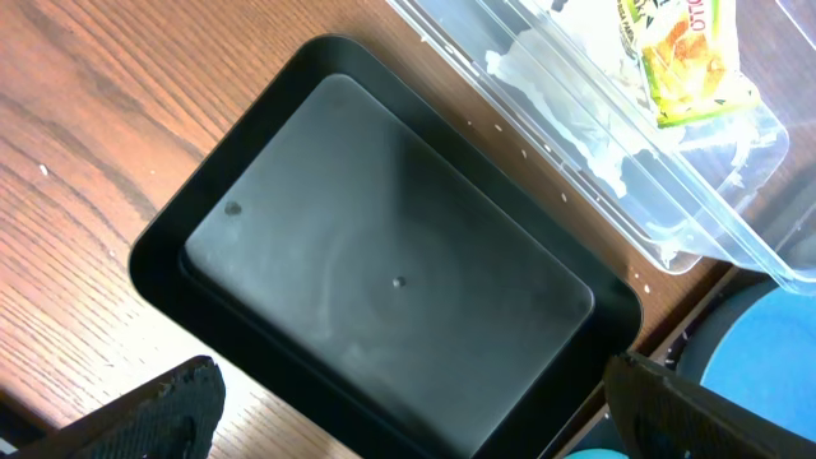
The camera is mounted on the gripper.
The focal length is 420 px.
(1) To reach the tissue near (560, 88), how far do I go left or right, up or down, forward or back?
Solution: right: 0.081 meters / up: 0.043 meters / forward: 0.163 meters
(2) To reach the wrapper near (684, 51), how far do I go left or right, up or down, forward or back?
Solution: right: 0.162 meters / up: 0.060 meters / forward: 0.195 meters
